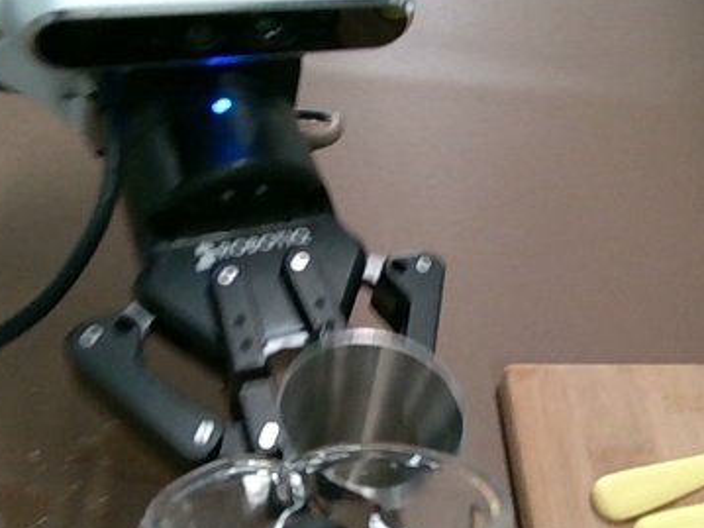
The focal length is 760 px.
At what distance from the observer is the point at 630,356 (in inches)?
16.97

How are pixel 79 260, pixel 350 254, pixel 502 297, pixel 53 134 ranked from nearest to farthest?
pixel 350 254, pixel 79 260, pixel 502 297, pixel 53 134

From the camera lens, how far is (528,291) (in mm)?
463

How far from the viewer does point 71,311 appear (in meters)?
0.439

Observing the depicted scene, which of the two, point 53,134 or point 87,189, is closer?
point 87,189

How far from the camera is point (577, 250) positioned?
0.489 meters

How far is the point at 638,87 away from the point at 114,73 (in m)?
0.505

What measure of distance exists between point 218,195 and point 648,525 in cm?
24.9

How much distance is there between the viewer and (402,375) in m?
0.215

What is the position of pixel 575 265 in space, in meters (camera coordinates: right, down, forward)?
(0.144, 0.001, 0.479)

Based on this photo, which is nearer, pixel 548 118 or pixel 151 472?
pixel 151 472

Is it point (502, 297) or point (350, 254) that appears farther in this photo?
point (502, 297)

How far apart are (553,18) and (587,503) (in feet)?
1.594

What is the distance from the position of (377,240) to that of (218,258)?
263 millimetres

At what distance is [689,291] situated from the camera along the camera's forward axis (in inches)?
18.46

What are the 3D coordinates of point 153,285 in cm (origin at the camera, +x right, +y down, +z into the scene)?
(-5.7, 0.6, 22.4)

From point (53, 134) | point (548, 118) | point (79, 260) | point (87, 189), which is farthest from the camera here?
point (548, 118)

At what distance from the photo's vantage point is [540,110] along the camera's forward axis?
0.591 meters

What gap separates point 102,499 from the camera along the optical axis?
14.32 inches

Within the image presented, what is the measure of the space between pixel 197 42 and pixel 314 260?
0.226 feet

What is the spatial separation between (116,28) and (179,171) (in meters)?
0.042

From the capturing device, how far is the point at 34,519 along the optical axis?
35.6 cm

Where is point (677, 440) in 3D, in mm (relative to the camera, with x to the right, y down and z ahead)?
(167, 91, 374)
